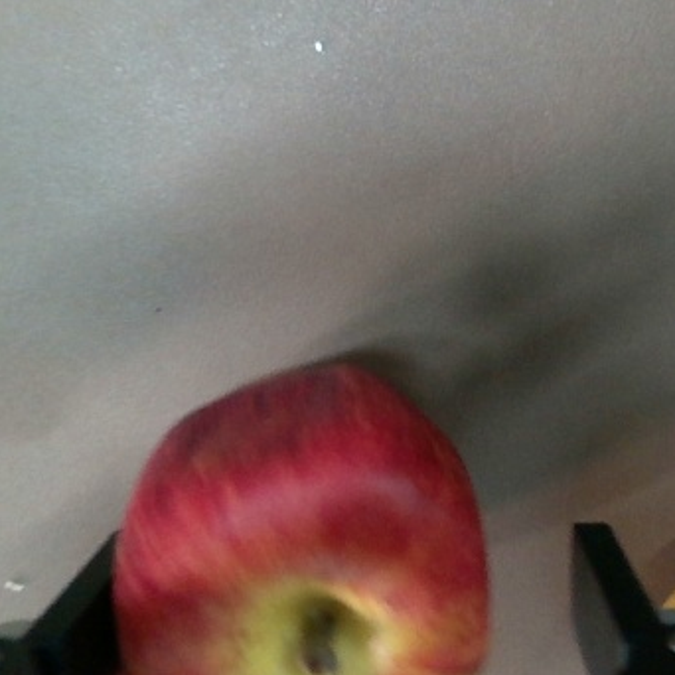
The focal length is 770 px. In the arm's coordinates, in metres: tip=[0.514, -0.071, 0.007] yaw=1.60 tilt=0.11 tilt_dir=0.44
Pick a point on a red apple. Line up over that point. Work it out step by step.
Red apple: at (302, 559)
Where the gripper would land: (366, 548)
Gap right in the image: about -0.008 m
Gap up in the image: about 0.025 m
Image right, in the arm's axes = (cos(yaw), sin(yaw)) = (cos(1.60), sin(1.60)) = (-0.029, 1.000)
Image up, in the arm's axes = (-sin(yaw), cos(yaw)) = (-1.000, -0.029)
Move = gap right * image right + gap up * image up = -0.008 * (-0.029, 1.000) + 0.025 * (-1.000, -0.029) = (-0.025, -0.009) m
Target = tip + move = (0.514, -0.071) + (-0.025, -0.009) = (0.489, -0.080) m
Length of the move = sqrt((-0.025)^2 + (-0.009)^2) = 0.027 m
Lined up before the move (within 0.02 m)? 0.027 >= 0.02, so no
